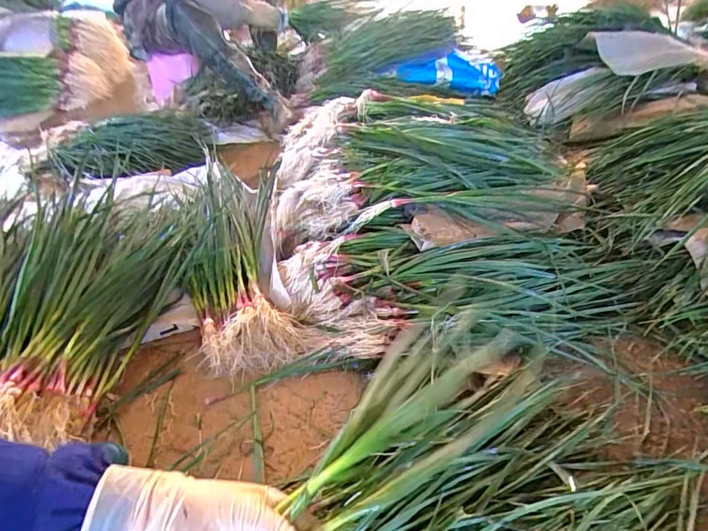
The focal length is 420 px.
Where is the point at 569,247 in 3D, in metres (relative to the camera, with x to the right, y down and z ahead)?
(0.417, -0.035, 0.793)

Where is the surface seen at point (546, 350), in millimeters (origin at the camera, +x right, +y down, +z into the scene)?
(302, 133, 648)

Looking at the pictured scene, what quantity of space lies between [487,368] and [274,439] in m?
0.33

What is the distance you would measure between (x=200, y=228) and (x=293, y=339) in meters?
0.38

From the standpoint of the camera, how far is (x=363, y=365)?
692 mm

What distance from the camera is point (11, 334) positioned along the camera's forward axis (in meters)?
0.69

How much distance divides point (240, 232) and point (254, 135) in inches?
28.72

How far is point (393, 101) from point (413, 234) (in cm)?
44.1

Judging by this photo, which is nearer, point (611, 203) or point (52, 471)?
point (52, 471)

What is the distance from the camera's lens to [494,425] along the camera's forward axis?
54.8 centimetres

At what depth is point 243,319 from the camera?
72.5 centimetres

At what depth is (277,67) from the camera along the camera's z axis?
1.62 metres

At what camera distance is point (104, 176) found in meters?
1.24

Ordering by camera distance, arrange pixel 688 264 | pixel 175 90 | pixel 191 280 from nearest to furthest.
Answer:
1. pixel 688 264
2. pixel 191 280
3. pixel 175 90

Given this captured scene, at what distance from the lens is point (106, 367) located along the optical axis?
746 mm

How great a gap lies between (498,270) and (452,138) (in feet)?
1.06

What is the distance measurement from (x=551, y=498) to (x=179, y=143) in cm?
129.4

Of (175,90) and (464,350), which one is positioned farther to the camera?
(175,90)

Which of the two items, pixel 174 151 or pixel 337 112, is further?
pixel 174 151

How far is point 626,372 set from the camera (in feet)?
2.09

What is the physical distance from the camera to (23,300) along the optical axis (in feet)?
2.35

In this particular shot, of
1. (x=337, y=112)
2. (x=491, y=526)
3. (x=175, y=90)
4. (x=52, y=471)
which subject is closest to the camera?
(x=52, y=471)

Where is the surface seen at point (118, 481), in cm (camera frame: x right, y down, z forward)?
(-18.2, 16.7, 33.7)
